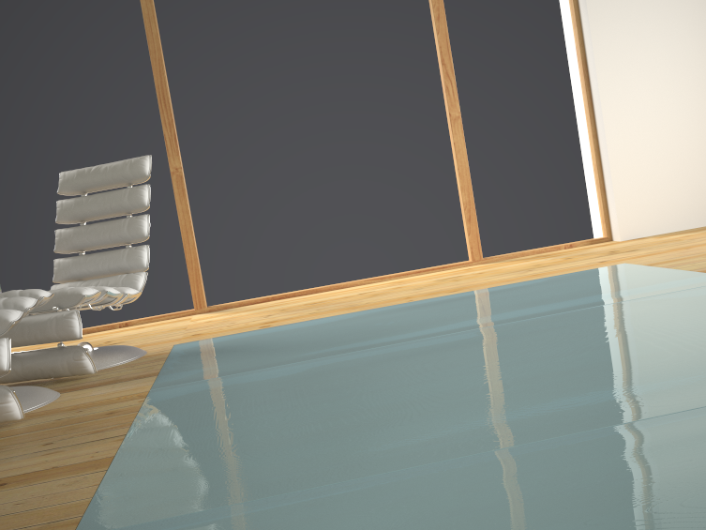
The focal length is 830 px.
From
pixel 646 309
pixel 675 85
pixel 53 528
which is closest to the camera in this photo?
pixel 53 528

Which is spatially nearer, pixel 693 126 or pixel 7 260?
pixel 7 260

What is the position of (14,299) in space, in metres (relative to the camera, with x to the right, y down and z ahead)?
(-1.26, 0.13, 3.11)

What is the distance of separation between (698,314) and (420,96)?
3111 millimetres

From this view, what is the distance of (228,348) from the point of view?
378 cm

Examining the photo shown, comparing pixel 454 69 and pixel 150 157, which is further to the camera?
pixel 454 69

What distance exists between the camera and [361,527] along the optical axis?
148cm

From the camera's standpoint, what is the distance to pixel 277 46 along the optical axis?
5413mm

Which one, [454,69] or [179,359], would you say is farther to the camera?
[454,69]

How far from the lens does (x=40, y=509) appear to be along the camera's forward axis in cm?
189

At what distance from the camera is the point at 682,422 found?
5.77ft

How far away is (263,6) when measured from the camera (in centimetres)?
538

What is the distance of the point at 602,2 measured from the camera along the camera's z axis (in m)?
5.53

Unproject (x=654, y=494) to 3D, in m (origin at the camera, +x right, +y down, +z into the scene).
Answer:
(0.51, 0.39, 1.42)

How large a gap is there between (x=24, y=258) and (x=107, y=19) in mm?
1606

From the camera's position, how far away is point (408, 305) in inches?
166

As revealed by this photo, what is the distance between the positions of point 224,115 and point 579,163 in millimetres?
2443

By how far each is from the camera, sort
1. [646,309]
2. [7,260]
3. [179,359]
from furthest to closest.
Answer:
[7,260] → [179,359] → [646,309]

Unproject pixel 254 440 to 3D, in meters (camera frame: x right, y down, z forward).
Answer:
(-0.26, 0.46, 2.17)

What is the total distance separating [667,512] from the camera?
134 cm

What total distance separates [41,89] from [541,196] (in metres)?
3.36

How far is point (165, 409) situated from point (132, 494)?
842 mm

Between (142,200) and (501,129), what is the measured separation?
2605mm
